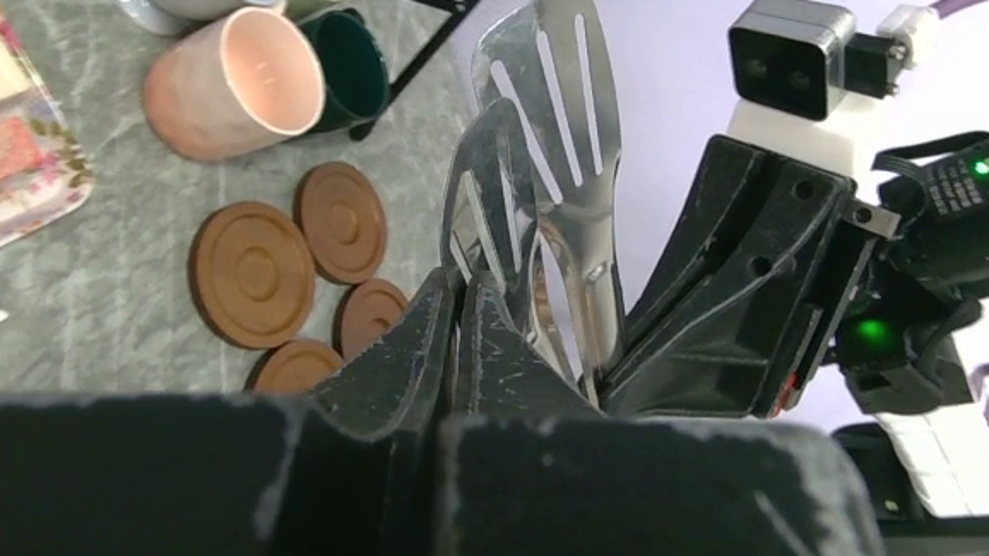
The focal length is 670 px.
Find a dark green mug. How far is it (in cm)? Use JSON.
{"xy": [349, 53], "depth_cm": 56.0}
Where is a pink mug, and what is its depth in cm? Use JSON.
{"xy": [197, 91], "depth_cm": 41.9}
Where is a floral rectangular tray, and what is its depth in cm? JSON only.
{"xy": [19, 173], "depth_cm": 37.0}
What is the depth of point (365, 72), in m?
0.56
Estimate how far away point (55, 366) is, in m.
0.37
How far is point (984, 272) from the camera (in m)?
0.29
